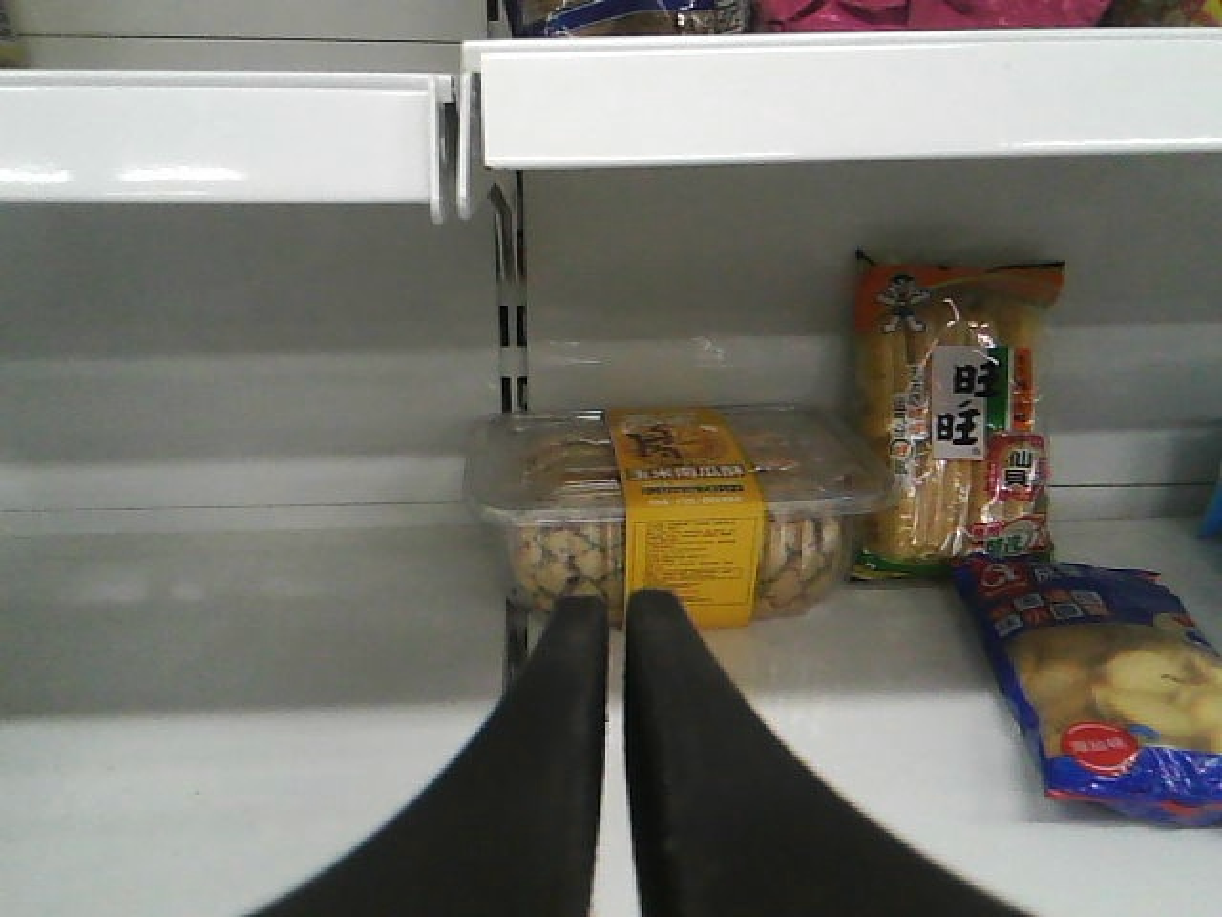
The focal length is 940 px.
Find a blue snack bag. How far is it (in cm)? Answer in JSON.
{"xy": [1110, 677], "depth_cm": 43.6}
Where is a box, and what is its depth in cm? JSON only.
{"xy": [545, 476], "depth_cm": 52.4}
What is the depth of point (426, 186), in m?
0.238
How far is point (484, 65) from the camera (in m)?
0.228
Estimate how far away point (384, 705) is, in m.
0.471
